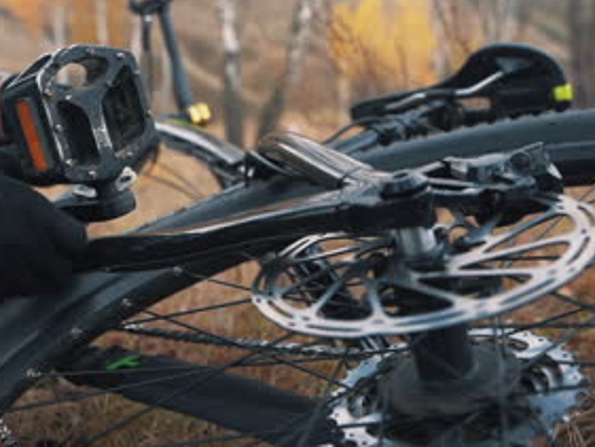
closer one? the pedal platform / the disc brake rotor at pixel x=439, y=289

the disc brake rotor

What's the camera depth reading for point x=109, y=257? Write numbers in words.

eight hundred eleven millimetres

What's the camera depth reading for point x=11, y=265? Write numbers in words.

seven hundred eighty-one millimetres

Say the depth of point x=92, y=206. Write numbers in words.

eight hundred forty-six millimetres

How far off is point x=483, y=193 from whoever took this picture? Write numbers in words.

seven hundred twenty-four millimetres

What distance is there between the pedal platform at pixel x=81, y=126 and the disc brake rotor at pixel x=439, y=289? Write numbers in words.

two hundred forty-three millimetres

